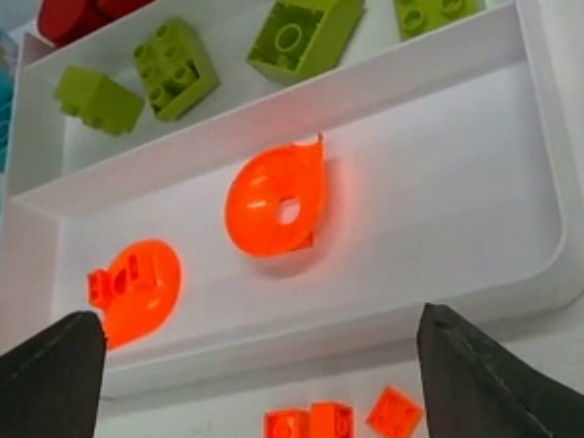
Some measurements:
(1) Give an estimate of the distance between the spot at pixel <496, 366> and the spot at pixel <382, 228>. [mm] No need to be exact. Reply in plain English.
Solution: In the real scene, the spot at pixel <496, 366> and the spot at pixel <382, 228> are separated by 196 mm, point to point.
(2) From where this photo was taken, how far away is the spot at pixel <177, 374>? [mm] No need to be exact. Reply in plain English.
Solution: The camera sees the spot at pixel <177, 374> at a depth of 323 mm.
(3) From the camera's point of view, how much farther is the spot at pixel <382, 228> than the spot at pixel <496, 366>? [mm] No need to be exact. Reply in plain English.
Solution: The front-to-back separation from the spot at pixel <496, 366> back to the spot at pixel <382, 228> is 196 mm.
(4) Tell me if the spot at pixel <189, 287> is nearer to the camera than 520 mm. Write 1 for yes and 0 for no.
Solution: 1
